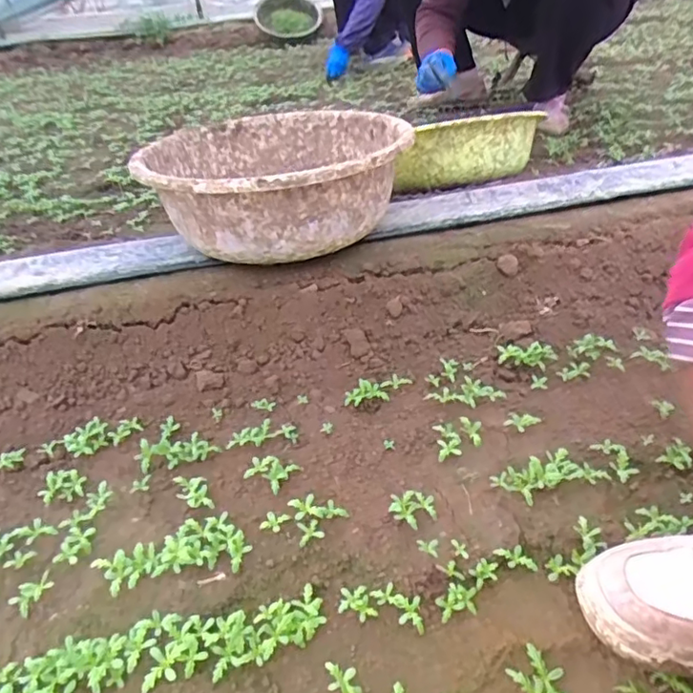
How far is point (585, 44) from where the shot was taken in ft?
4.780

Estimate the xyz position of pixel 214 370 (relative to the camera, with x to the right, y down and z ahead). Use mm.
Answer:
(-162, 30, 693)

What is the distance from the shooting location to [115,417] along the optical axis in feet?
2.159

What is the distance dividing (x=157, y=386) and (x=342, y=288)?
265mm

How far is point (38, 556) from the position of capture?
518 millimetres

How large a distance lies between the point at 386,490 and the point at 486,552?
10.9cm

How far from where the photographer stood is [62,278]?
0.788 metres

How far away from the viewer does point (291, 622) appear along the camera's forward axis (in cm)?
45.4

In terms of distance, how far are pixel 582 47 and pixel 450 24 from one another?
346 mm

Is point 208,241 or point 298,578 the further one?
point 208,241

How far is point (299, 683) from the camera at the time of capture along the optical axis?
0.434m

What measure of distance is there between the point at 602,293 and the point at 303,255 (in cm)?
41.0

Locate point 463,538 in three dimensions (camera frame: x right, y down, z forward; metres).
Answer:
(0.104, 0.172, 0.504)

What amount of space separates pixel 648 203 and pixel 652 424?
0.434 m

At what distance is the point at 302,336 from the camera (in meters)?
0.725

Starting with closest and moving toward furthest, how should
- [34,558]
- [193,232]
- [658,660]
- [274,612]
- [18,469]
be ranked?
[658,660]
[274,612]
[34,558]
[18,469]
[193,232]

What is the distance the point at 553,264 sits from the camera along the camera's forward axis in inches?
30.91

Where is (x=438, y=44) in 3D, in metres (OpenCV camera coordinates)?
(0.239, -0.783, 1.465)

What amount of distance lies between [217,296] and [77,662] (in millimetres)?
442

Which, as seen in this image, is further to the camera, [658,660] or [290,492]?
[290,492]

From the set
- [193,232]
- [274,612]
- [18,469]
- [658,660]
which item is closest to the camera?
[658,660]

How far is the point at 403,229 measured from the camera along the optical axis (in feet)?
2.777

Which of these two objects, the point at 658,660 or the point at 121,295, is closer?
the point at 658,660
